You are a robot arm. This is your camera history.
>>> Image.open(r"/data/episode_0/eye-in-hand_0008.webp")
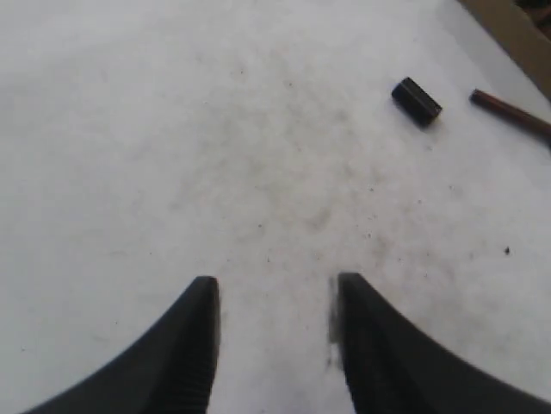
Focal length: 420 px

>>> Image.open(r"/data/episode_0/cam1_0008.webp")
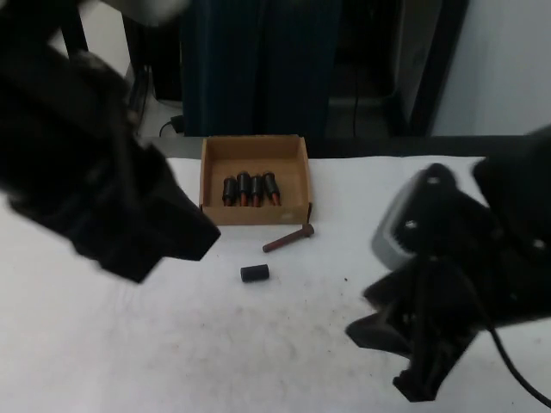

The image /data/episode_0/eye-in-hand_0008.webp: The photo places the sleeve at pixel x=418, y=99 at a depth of 0.29 m.
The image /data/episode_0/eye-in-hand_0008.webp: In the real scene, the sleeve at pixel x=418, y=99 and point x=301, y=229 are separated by 0.12 m, point to point.
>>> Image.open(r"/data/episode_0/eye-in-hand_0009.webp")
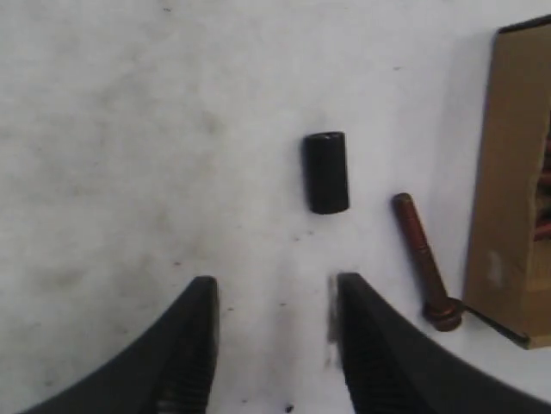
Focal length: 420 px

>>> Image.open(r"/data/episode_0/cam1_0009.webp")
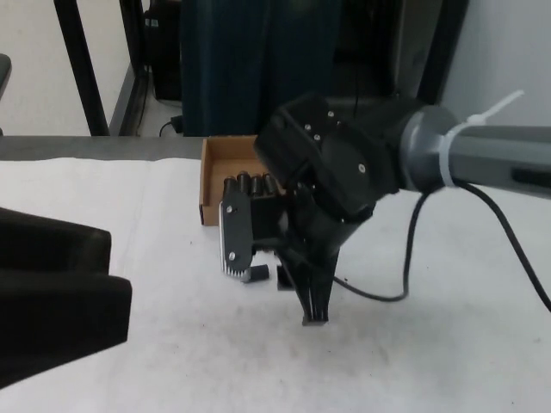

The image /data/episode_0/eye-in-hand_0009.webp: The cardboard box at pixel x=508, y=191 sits 0.20 m from the camera.
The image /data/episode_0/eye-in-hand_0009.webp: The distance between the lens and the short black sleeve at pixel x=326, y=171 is 0.18 m.
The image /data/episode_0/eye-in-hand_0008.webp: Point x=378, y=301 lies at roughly 0.10 m from the camera.
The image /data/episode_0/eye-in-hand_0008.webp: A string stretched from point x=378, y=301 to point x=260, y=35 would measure 0.28 m.
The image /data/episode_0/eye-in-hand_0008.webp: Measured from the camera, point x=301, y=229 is 0.28 m away.
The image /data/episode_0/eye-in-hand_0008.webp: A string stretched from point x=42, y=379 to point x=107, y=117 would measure 0.18 m.
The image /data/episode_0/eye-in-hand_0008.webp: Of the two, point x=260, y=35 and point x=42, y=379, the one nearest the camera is point x=42, y=379.
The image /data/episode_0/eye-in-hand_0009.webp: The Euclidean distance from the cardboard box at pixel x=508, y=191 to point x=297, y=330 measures 0.12 m.
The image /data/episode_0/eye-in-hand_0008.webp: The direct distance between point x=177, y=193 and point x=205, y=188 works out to 0.02 m.
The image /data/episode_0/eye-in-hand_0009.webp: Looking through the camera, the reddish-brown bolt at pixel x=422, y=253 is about 0.21 m away.
